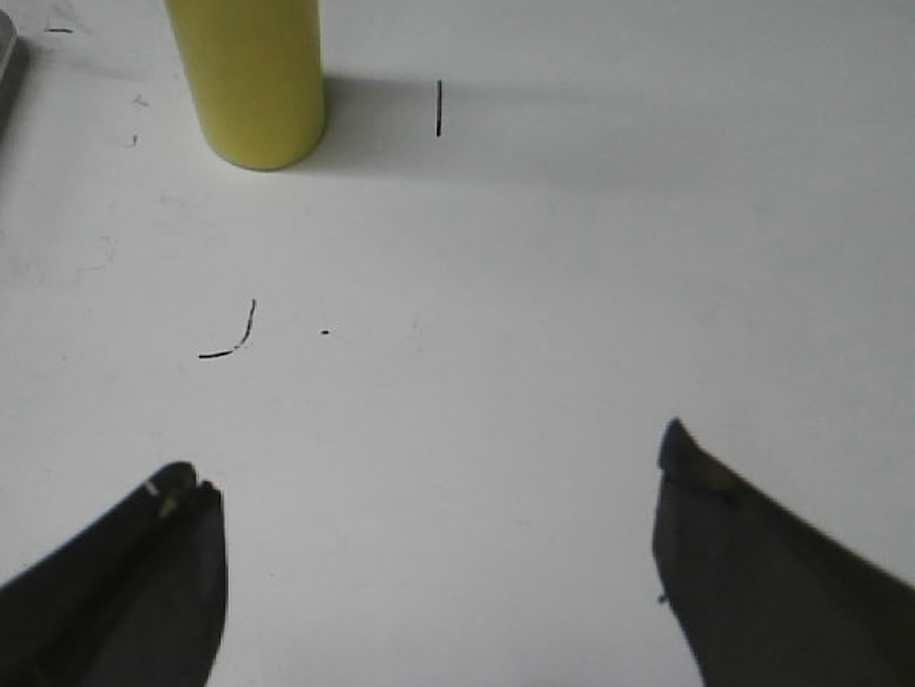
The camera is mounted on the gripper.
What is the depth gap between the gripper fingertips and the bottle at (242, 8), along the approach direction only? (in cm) 21.2 centimeters
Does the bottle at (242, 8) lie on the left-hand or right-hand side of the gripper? left
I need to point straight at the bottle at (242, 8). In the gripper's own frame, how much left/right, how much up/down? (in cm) 7.2 centimeters left, 7.5 centimeters up
